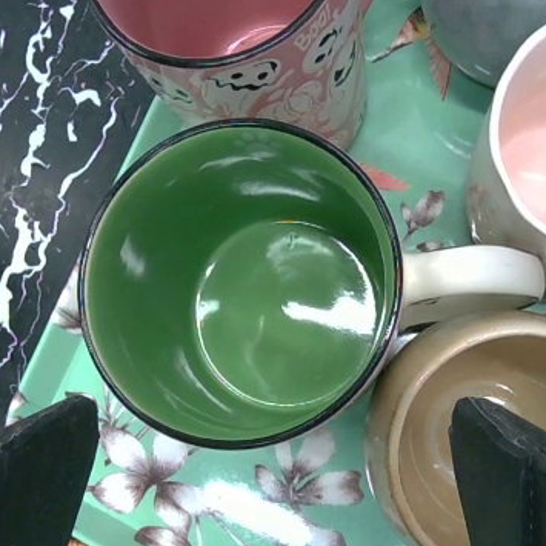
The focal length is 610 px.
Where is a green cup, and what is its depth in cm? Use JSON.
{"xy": [248, 283], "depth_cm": 28.2}
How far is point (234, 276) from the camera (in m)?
0.28
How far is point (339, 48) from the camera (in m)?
0.20
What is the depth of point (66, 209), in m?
0.32
